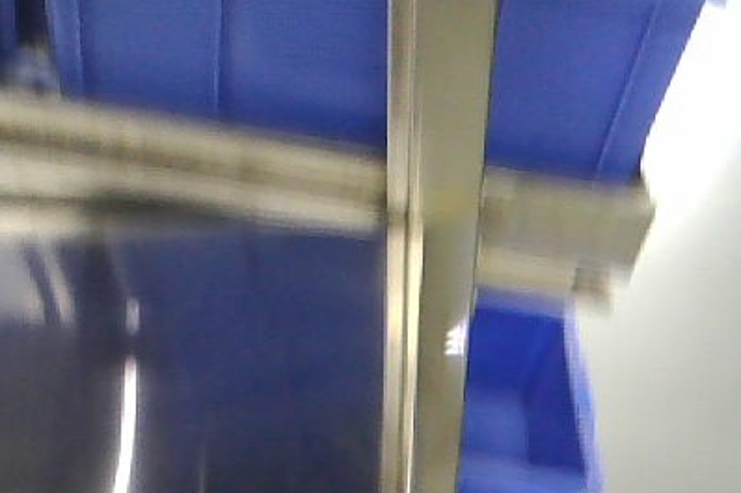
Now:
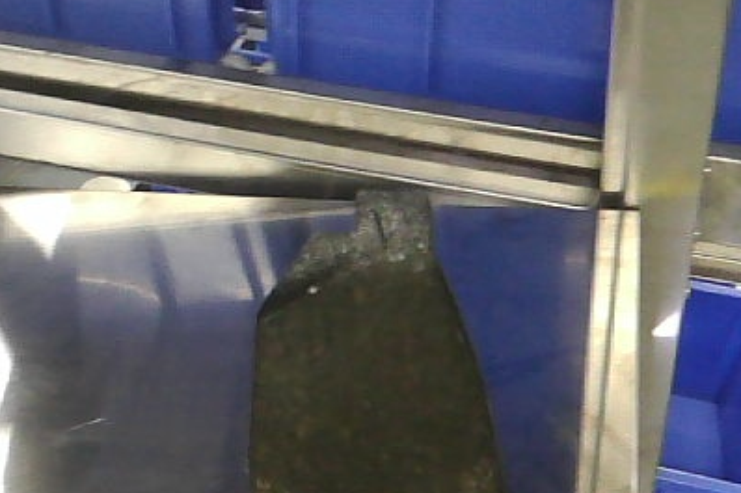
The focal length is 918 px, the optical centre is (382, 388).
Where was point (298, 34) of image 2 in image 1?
[84, 50]
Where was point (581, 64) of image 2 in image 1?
[364, 86]
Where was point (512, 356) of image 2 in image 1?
[305, 363]
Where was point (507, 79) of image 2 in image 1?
[296, 98]
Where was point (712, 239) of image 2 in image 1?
[492, 249]
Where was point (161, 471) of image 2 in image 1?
out of view
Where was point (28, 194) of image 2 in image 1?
out of view
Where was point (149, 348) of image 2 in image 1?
out of view
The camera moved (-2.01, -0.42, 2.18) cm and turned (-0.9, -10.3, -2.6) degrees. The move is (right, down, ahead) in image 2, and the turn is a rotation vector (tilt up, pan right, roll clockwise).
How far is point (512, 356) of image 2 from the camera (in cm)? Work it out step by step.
Match in image 1: (305, 363)
Lens distortion: small
With the camera's turn undone = (305, 363) rotated by (0.9, 10.3, 2.6) degrees = (472, 349)
Disparity in x = 472 - 512 = -40 px
Pixels from centre = 472 - 382 = 90 px
Depth = (focal length × move right - pixels from centre × move ahead) / disparity = (918 × (-2.01) - 90 × 2.18) / (-40) = (-1845.18 - 196.2) / (-40) = -2041.38 / (-40) = 51.0 cm
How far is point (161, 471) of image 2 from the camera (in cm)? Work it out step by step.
Match in image 1: out of view, so can't triangulate
Depth ≈ 45.9 cm
